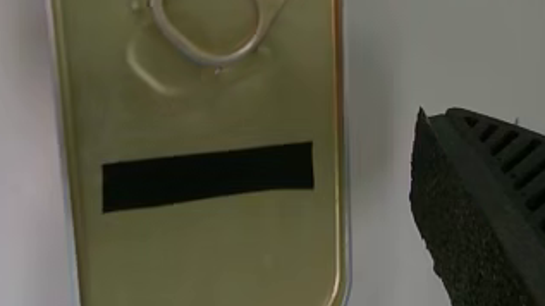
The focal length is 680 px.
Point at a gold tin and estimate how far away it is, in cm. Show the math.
Pixel: (203, 296)
Edge pixels: (61, 123), (342, 116)
Apparent size = sqrt((342 - 61)^2 + (123 - 116)^2) = 281 px
Actual size ≈ 5.5 cm
Depth = focal length * actual size / apparent size = 680 * 5.5 / 281 = 13.3 cm
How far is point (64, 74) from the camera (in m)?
0.125
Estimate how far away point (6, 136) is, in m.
0.171
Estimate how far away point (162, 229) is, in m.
0.133
